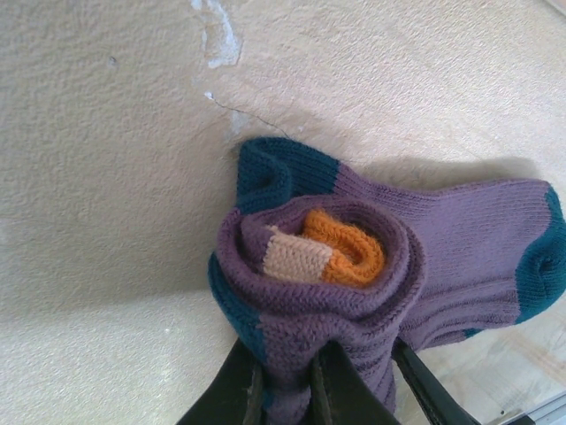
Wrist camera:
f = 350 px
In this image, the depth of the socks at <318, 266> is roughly 7 cm.
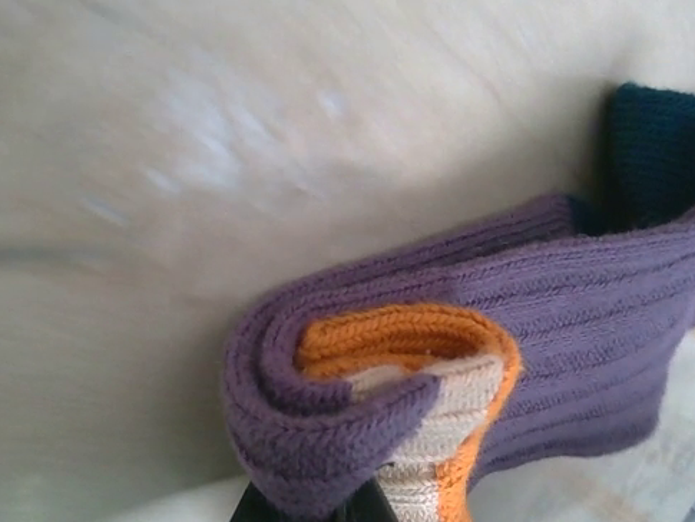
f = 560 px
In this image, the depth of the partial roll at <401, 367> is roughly 8 cm.
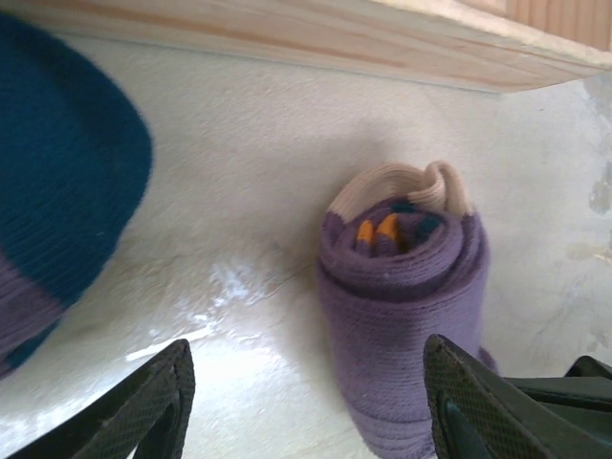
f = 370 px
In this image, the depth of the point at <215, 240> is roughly 12 cm.
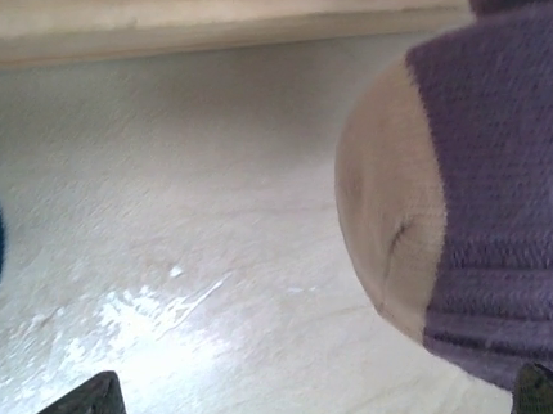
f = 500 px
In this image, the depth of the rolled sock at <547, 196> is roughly 9 cm.
